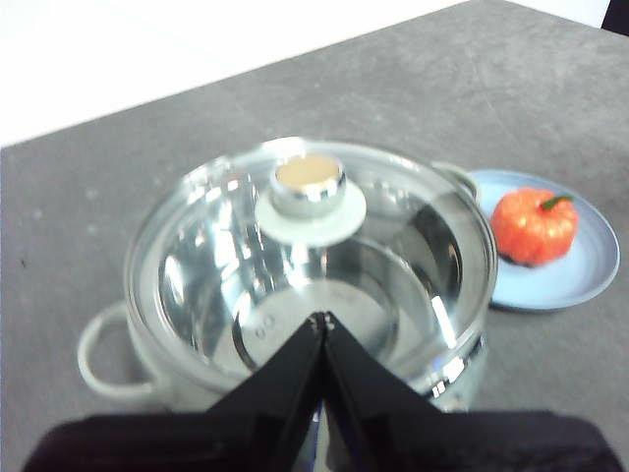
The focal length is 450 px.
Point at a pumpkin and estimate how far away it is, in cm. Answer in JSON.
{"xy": [533, 224], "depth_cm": 41.5}
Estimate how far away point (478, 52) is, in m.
0.814
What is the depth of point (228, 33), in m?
0.767
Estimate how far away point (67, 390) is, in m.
0.386
